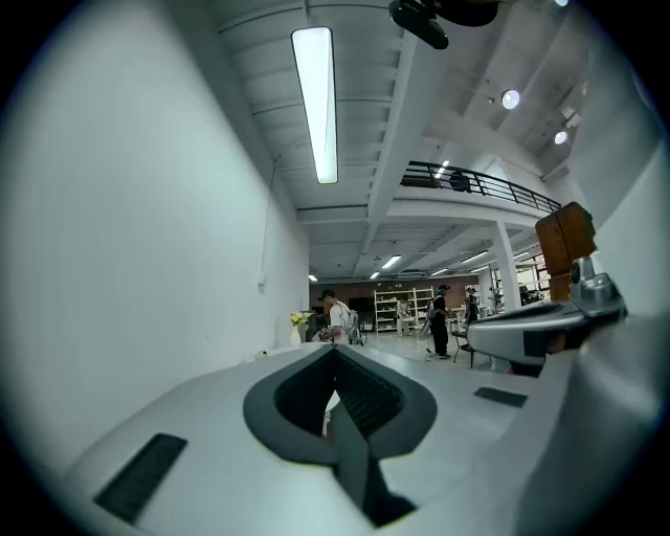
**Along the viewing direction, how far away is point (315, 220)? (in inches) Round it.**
About 93 in from the camera.

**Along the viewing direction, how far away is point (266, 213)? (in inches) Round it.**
About 52 in from the camera.

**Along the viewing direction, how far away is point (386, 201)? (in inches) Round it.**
About 74 in from the camera.

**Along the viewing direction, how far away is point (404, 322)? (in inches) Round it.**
About 203 in from the camera.

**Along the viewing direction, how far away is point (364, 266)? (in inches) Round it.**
About 191 in from the camera.

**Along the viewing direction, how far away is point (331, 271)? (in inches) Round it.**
About 202 in from the camera.

